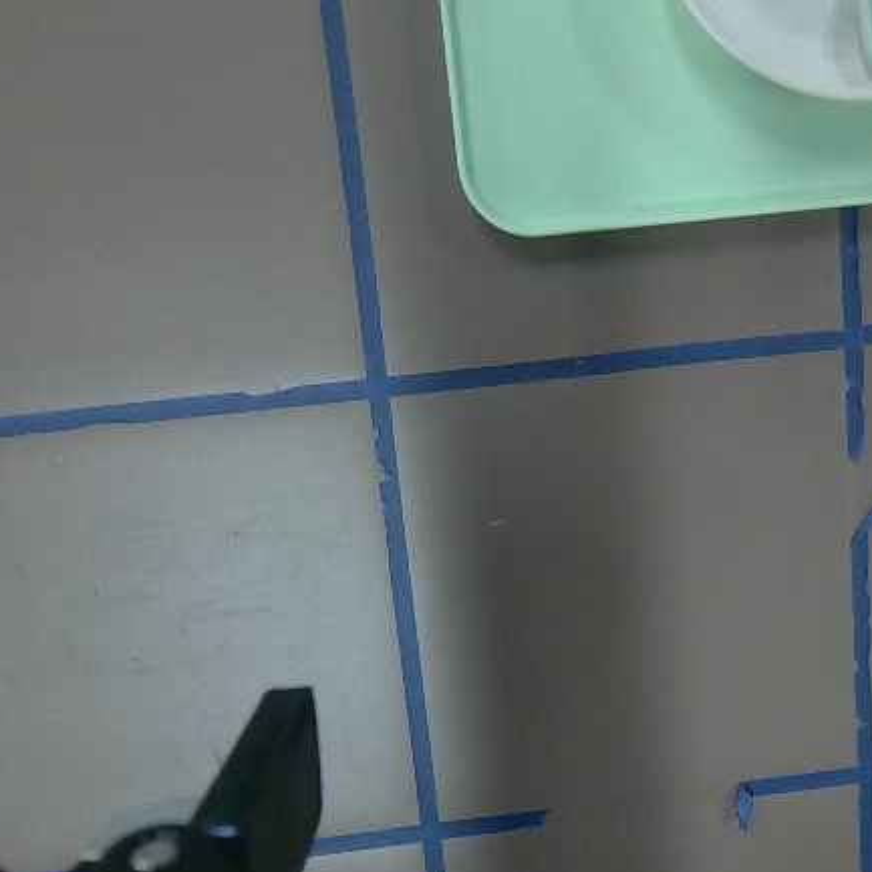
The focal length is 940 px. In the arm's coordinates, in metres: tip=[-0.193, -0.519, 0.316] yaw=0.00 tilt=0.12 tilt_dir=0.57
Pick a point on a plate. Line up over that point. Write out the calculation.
Plate: pixel (798, 41)
Where the gripper would land: (507, 469)
Error right in the picture ≈ 0.139 m
Error up in the picture ≈ 0.199 m
Picture right, in the arm's axes = (cos(yaw), sin(yaw)) = (cos(0.00), sin(0.00)) = (1.000, 0.000)
Picture up, in the arm's axes = (-sin(yaw), cos(yaw)) = (0.000, 1.000)
Move = error right × picture right + error up × picture up = 0.139 × (1.000, 0.000) + 0.199 × (0.000, 1.000) = (0.139, 0.199) m
Target = tip + move = (-0.193, -0.519) + (0.139, 0.199) = (-0.054, -0.320) m
Length of the move = √(0.139² + 0.199²) = 0.243 m
Lined up before moving (within 0.02 m)? 0.243 ≥ 0.02, so no
